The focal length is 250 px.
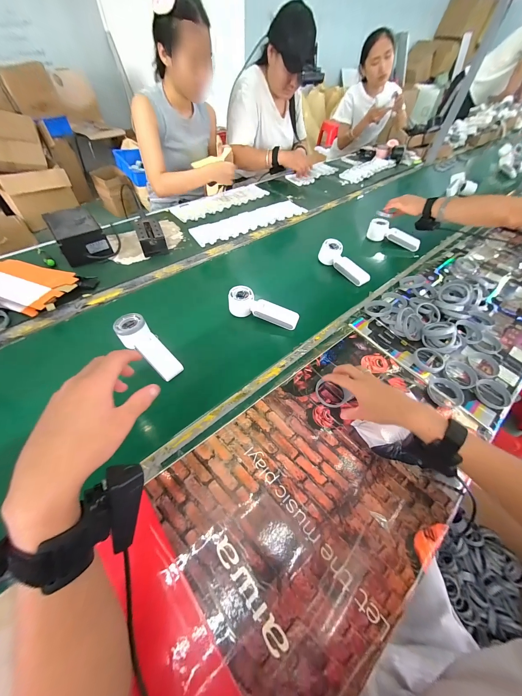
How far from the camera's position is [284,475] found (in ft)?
1.250

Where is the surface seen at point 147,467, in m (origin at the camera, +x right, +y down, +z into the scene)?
(-0.174, 0.184, 0.381)

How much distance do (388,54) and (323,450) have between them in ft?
6.330

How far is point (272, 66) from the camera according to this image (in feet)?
3.073

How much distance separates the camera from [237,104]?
3.222ft

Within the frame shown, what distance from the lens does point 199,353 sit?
20.72 inches

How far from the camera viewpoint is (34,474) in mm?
177

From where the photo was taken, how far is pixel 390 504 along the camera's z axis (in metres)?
0.365

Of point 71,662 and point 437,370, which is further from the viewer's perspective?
point 437,370

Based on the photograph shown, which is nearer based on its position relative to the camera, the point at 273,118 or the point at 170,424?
the point at 170,424

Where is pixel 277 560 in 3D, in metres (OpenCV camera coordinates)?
(0.021, 0.274, 0.321)

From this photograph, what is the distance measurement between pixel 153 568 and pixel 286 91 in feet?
4.892

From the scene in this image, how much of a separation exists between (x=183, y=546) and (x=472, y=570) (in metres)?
0.958

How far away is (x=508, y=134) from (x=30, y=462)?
2.907 metres

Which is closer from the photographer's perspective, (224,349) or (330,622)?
(330,622)

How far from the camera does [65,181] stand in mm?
1949

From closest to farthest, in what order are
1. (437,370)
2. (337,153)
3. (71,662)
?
(71,662) → (437,370) → (337,153)

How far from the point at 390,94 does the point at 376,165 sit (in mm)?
433

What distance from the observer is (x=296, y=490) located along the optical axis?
369 millimetres

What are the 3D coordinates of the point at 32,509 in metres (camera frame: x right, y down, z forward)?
(-0.157, 0.111, 0.171)

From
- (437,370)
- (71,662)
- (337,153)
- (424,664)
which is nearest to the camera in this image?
(71,662)

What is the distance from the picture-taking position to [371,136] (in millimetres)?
1571

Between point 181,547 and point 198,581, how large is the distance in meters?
0.042
